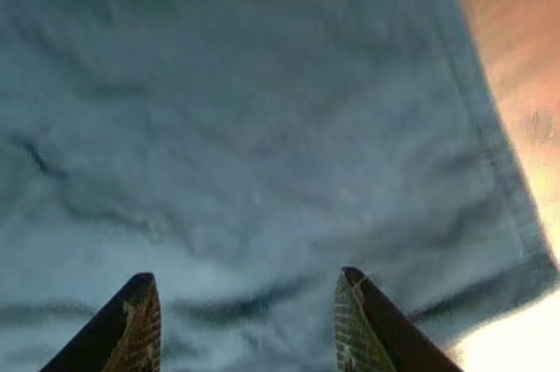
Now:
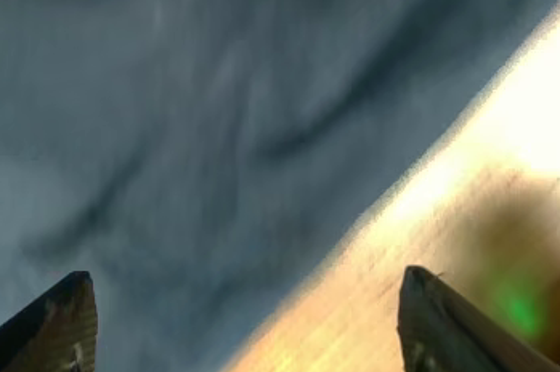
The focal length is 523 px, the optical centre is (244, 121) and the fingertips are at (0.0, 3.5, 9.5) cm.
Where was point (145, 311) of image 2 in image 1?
[267, 371]
